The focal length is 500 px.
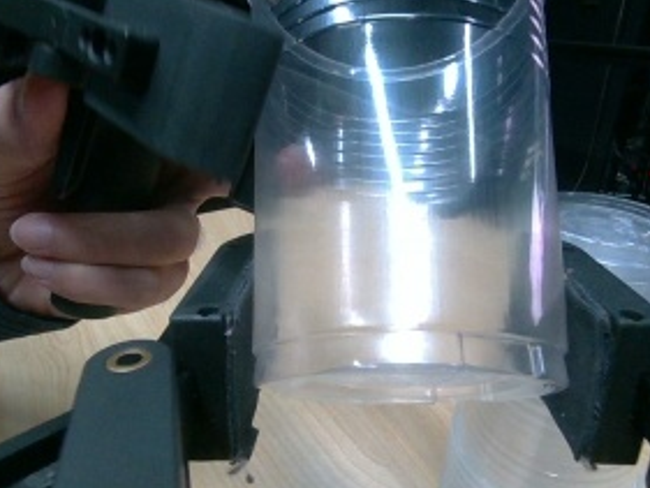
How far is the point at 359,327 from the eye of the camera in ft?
0.217

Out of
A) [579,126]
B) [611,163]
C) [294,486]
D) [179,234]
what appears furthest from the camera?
[611,163]

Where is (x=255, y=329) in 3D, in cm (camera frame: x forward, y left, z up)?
(7.8, 1.1, -1.3)

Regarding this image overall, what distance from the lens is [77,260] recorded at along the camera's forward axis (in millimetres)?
160

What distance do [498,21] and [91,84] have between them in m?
0.069

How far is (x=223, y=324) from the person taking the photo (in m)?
0.070

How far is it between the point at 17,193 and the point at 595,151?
64.20 inches

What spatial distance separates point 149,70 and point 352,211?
39 mm

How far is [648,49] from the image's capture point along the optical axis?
3.289 ft

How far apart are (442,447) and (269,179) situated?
27.1 centimetres

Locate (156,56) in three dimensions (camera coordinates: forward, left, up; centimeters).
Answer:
(7.7, 2.5, 2.8)

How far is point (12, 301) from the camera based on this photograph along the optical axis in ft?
0.630

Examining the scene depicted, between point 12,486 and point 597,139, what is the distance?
1.673 m

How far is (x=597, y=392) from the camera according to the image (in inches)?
2.82

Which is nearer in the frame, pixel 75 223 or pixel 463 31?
pixel 463 31

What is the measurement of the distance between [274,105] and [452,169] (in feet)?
0.095

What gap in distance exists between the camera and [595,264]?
8.7cm

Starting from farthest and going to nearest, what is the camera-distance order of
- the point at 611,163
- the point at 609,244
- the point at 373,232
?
the point at 611,163 > the point at 609,244 > the point at 373,232

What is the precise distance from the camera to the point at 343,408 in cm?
33.0

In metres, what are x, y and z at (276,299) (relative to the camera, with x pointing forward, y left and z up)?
(0.074, 0.007, -0.008)

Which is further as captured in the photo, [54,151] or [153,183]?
[153,183]

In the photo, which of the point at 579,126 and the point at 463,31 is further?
the point at 579,126

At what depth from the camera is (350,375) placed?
0.067 meters
